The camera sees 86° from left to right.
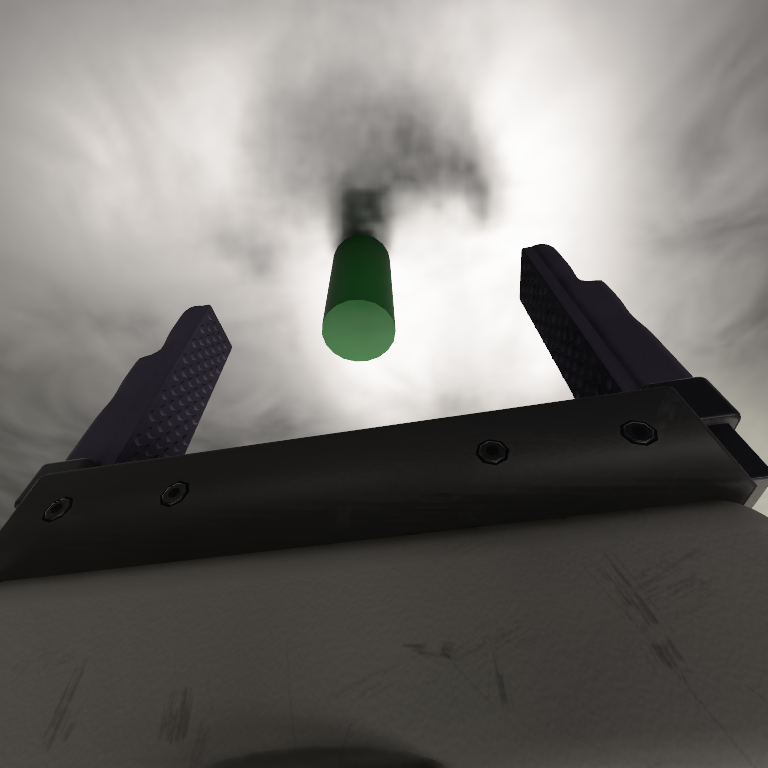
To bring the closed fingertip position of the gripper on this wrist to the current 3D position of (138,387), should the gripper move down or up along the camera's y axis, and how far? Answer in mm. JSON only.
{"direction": "down", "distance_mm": 31}

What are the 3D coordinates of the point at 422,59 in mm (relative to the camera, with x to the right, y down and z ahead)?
(13, -107, 134)

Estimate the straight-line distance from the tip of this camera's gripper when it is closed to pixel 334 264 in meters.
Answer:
0.025

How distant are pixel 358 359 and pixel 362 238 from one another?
0.056 metres

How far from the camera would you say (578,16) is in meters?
0.128

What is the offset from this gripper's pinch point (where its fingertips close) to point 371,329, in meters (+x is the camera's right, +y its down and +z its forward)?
(0.003, 0.012, -0.012)

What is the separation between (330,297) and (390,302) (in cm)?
2.1

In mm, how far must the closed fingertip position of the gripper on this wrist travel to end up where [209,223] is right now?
76

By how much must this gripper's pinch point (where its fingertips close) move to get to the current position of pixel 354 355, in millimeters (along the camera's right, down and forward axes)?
(-4, 20, -5)

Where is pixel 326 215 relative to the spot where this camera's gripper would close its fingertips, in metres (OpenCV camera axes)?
(-0.017, -0.038, 0.017)

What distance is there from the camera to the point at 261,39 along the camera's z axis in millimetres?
130

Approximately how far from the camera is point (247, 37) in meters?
0.130

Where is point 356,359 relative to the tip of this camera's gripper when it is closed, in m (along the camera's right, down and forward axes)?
(-0.003, 0.022, -0.004)

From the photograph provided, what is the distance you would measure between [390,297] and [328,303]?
0.023 metres

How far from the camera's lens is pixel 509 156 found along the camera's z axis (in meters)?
0.154

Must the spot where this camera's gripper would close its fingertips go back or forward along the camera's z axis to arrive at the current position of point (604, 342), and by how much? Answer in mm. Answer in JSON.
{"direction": "back", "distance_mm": 56}

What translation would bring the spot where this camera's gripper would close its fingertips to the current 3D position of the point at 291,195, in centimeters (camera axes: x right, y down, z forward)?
(-3.0, -4.4, 1.1)

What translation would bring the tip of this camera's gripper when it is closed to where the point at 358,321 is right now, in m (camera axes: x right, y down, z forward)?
(-0.002, 0.010, -0.014)

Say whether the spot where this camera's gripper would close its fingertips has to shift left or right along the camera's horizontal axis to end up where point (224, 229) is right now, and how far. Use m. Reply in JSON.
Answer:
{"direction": "left", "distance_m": 0.059}

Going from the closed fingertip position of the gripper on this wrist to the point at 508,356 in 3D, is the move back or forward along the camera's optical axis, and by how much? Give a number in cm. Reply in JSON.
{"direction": "forward", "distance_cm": 6.6}
